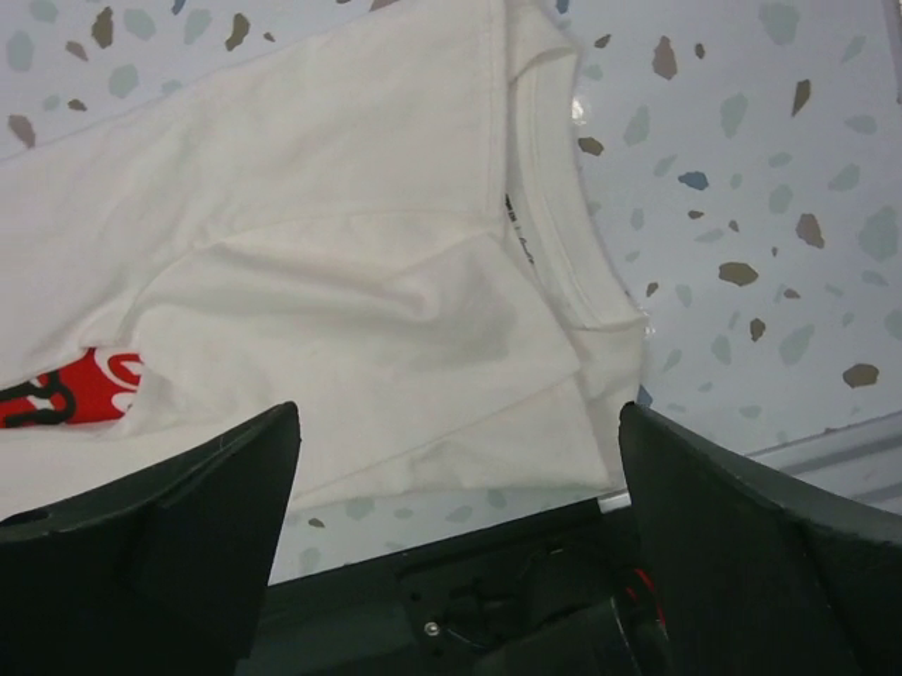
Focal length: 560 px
[request] Check whether the white cloth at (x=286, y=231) lies right of the TCP. Write 1 for yes and 0 for no.
[reply] 0
[request] How far must the jaws travel forward to reach the level of the white cloth, in millimetres?
[reply] approximately 166 mm
